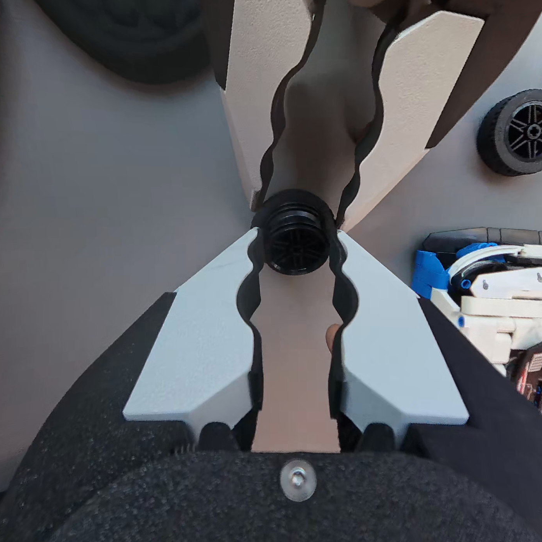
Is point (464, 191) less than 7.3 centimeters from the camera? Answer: nope
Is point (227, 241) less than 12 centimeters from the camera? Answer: nope
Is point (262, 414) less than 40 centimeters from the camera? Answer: yep
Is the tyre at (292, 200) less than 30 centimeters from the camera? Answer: yep
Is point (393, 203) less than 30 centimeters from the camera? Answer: yep
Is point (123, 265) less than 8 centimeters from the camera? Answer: nope
